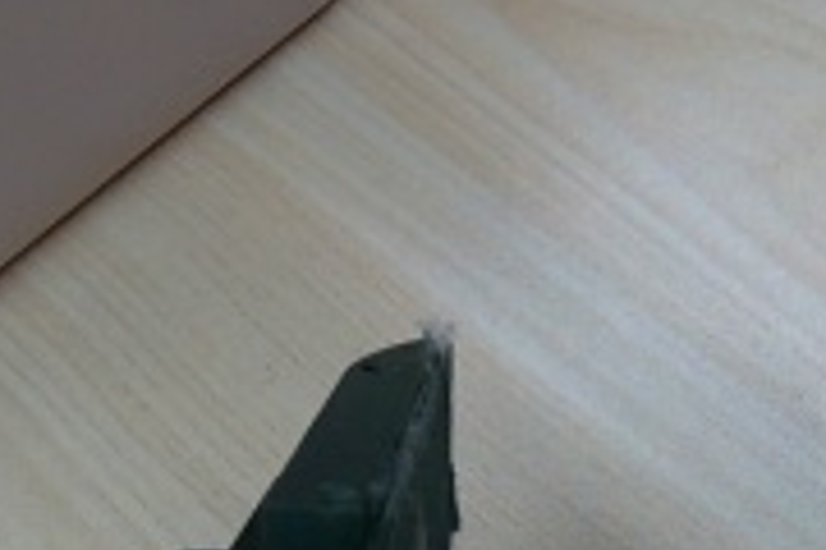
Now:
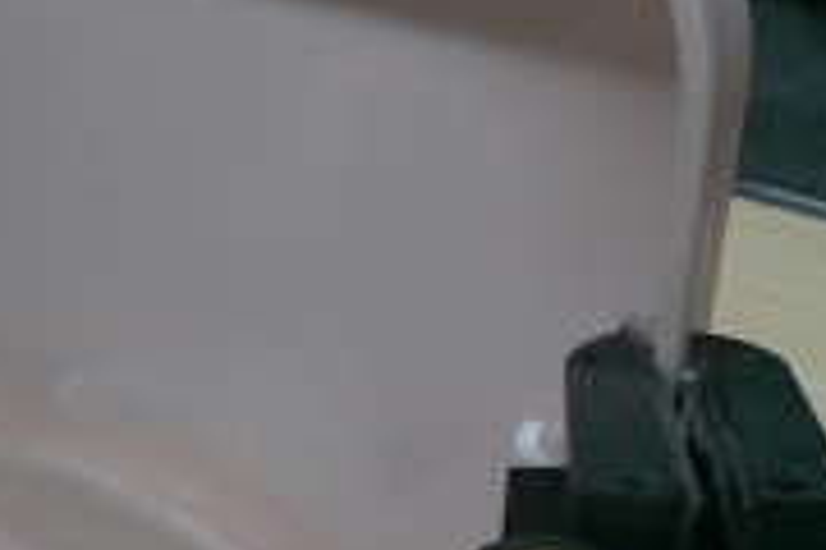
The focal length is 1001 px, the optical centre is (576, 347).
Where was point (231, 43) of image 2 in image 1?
out of view
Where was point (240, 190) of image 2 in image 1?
out of view
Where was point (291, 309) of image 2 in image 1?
out of view
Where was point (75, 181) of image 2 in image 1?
out of view
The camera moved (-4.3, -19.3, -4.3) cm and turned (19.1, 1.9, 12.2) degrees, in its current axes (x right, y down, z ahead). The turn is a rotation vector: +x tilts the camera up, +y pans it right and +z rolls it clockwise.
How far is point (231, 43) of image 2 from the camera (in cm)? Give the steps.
Same point in image 1: out of view, so can't triangulate
Depth ≈ 17.7 cm
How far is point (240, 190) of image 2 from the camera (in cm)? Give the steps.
Same point in image 1: out of view, so can't triangulate
Depth ≈ 18.6 cm
